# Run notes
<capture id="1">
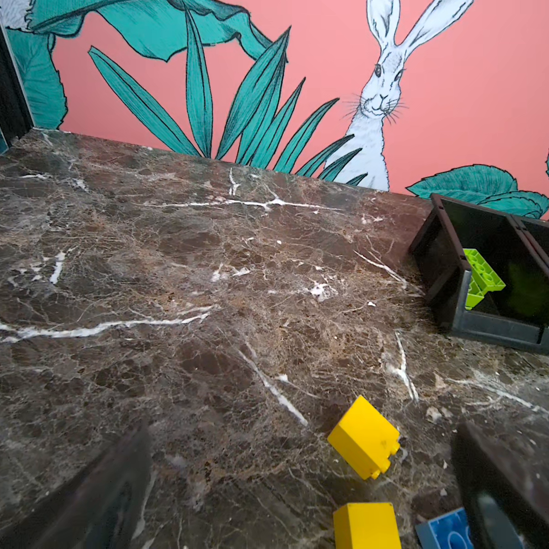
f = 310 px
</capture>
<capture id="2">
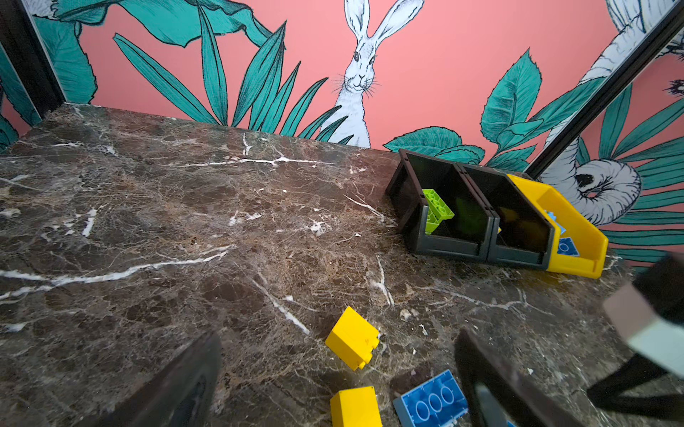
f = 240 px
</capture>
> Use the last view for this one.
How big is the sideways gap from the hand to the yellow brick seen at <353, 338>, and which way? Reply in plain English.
Around 2.0 cm to the right.
